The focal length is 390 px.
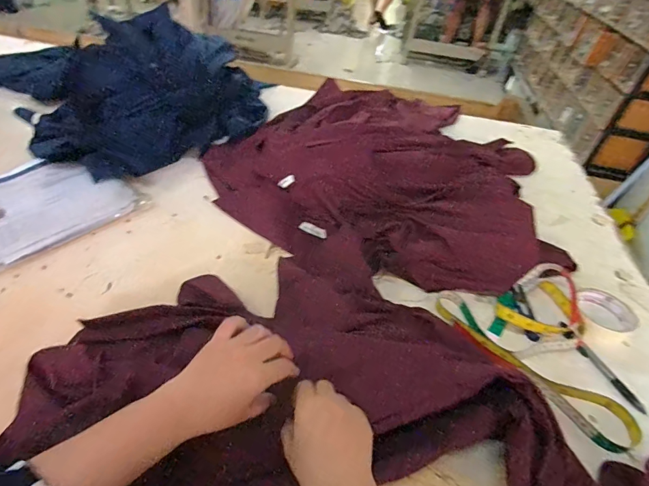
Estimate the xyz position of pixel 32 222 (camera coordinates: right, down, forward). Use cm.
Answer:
(-47.4, -3.4, 59.7)

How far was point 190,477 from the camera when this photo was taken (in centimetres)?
37.1

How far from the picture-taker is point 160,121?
2.583 ft

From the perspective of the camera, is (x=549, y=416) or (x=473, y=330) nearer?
(x=549, y=416)

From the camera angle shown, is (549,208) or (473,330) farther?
(549,208)

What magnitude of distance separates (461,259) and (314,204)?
252 mm

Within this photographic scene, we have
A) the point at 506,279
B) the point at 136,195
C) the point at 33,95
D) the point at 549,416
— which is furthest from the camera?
the point at 33,95

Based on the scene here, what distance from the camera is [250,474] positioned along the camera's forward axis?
1.266ft

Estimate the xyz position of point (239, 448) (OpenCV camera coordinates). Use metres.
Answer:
(-0.087, 0.208, 0.393)

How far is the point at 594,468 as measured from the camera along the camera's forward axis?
0.460 m

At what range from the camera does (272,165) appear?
795 millimetres

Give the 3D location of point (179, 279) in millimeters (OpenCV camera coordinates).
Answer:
(-220, 54, 576)

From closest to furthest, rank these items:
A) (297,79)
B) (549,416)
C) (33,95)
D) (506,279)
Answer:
(549,416), (506,279), (33,95), (297,79)

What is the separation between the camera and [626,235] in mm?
1962

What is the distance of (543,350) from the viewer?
22.25 inches

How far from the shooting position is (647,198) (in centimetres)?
188.4

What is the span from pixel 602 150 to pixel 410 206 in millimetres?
1826

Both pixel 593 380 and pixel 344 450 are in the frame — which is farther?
pixel 593 380

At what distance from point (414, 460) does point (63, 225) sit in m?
0.602

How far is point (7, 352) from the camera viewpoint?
1.490 feet

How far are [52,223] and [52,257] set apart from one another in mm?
65

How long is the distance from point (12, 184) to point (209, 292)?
462mm

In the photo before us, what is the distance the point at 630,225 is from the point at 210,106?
197.2cm
